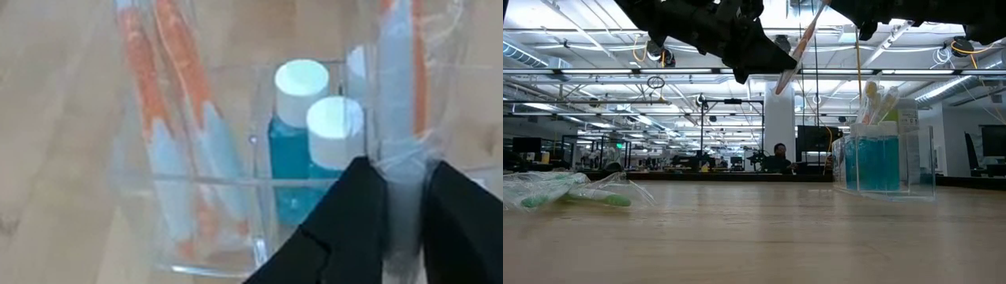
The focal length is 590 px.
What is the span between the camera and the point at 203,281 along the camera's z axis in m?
0.295

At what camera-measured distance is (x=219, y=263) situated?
292 mm

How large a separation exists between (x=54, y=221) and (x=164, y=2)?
141 mm

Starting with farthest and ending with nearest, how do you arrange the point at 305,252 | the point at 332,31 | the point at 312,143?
the point at 332,31
the point at 312,143
the point at 305,252

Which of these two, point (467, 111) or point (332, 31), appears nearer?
point (467, 111)

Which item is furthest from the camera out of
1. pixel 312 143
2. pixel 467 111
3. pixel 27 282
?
pixel 467 111

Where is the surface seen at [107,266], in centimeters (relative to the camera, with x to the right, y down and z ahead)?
(-6.8, 5.9, 30.6)

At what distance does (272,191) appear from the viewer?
263 millimetres

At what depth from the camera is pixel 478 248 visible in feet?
0.229

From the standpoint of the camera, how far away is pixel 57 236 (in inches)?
12.62

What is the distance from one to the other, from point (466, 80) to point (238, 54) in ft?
0.500

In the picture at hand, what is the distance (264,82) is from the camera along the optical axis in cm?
37.9

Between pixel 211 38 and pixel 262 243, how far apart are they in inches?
6.92

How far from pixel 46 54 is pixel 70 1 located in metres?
0.060

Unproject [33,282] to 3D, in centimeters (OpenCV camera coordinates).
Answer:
(-10.1, 6.5, 30.5)

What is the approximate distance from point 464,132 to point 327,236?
0.932 ft

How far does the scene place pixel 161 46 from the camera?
0.256m

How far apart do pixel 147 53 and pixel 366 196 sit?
0.188 meters

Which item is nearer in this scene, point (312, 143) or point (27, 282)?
point (312, 143)

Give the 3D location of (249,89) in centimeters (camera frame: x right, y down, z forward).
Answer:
(0.0, -3.3, 37.5)

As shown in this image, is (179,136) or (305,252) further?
(179,136)

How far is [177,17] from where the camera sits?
0.249m

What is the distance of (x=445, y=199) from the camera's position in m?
0.085
